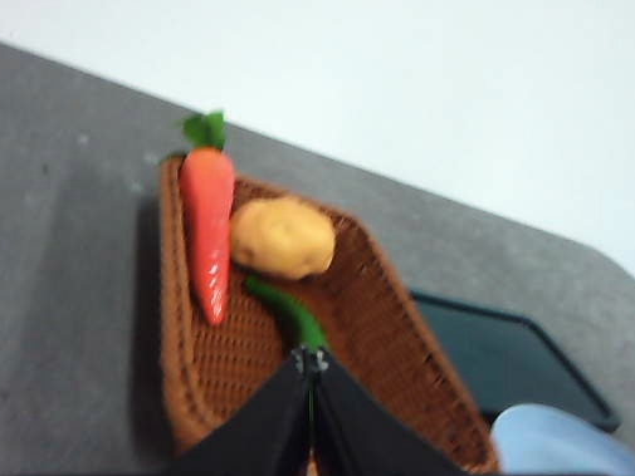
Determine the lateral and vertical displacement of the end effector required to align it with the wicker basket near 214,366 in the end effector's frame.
Left: 2.3 inches, then down: 4.6 inches.
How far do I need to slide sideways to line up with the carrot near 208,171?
Left: 3.0 inches.
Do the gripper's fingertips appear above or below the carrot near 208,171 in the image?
Below.
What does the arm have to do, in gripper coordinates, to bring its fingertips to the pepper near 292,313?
Left: 0.5 inches, then down: 4.3 inches, then forward: 9.7 inches.
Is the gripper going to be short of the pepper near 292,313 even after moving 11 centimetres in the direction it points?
Yes.
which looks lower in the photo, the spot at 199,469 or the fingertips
The spot at 199,469.
